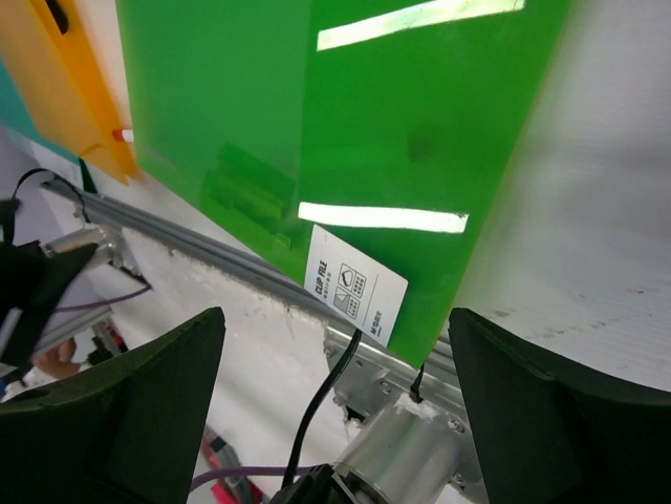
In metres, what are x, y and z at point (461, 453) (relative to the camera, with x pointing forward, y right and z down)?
(0.261, 0.077, 0.126)

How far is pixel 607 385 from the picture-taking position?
77mm

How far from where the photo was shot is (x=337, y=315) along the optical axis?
1.110ft

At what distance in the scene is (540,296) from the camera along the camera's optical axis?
201 mm

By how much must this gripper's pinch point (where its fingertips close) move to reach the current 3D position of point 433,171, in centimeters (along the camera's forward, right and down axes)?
(4.7, 4.6, -6.3)

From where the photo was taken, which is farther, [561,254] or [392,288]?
[392,288]

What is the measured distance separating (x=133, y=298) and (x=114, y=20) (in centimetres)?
55.2

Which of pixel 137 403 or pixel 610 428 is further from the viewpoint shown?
pixel 137 403

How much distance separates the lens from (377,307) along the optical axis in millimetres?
240

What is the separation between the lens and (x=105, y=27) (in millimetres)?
352

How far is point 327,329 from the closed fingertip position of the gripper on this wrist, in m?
0.199

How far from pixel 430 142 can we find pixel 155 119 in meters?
0.248

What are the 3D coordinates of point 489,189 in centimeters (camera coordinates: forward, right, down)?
(17.7, 6.4, -2.8)

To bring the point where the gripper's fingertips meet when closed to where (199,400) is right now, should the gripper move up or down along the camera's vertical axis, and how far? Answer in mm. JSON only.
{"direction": "down", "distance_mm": 21}

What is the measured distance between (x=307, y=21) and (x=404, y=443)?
24.8 centimetres

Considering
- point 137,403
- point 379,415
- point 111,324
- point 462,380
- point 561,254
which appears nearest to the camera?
point 137,403

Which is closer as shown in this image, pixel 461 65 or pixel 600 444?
pixel 600 444

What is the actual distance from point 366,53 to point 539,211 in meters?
0.107

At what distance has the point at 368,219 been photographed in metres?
0.228

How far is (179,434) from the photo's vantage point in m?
0.108

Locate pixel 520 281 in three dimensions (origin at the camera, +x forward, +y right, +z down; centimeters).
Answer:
(20.5, 9.0, 1.3)

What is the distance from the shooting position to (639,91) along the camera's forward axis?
0.137 meters

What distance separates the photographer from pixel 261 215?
0.288 meters

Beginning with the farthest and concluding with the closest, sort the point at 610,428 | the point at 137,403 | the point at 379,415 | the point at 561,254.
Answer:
1. the point at 379,415
2. the point at 561,254
3. the point at 137,403
4. the point at 610,428

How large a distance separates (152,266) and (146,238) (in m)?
0.054

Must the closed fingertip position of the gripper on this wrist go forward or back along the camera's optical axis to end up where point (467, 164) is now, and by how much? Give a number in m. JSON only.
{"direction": "forward", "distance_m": 0.033}

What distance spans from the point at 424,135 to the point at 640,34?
0.279 feet
